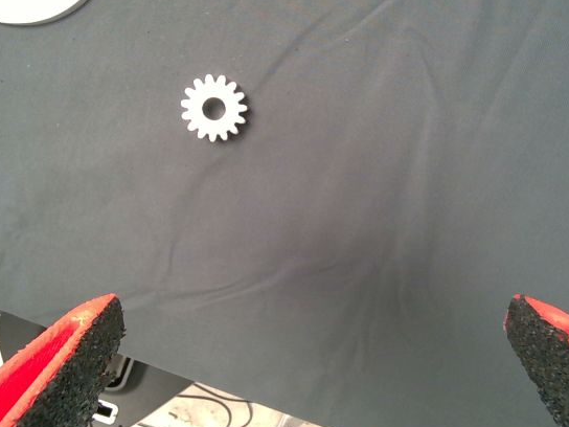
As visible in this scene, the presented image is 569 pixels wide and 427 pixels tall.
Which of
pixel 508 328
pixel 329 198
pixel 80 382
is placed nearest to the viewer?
pixel 80 382

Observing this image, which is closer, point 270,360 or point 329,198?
point 329,198

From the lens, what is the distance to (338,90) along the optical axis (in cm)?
27.8

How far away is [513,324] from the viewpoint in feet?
0.316

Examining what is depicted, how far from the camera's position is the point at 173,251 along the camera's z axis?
0.989 feet

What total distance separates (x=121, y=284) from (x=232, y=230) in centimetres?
9.6

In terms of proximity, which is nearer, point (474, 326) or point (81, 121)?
point (81, 121)

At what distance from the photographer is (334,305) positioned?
31.6 cm

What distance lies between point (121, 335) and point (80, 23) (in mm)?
242

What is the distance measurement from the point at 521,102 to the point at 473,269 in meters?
0.127

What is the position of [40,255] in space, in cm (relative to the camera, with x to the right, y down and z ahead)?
(-18.3, 3.2, 29.8)

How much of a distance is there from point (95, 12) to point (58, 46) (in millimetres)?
34

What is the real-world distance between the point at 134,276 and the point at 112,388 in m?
0.833

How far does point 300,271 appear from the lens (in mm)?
308

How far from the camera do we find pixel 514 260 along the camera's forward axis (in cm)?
31.1

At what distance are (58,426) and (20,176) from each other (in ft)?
0.878

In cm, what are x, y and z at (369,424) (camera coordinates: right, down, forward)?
(7.3, 18.1, 34.3)

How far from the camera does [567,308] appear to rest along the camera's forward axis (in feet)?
1.058

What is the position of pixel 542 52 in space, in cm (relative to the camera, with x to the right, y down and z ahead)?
(17.7, -11.0, 27.6)

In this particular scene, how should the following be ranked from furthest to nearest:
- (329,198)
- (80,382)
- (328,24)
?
(329,198), (328,24), (80,382)

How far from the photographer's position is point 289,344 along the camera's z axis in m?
0.323

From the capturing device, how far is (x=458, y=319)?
0.322 metres

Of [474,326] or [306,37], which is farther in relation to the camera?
[474,326]
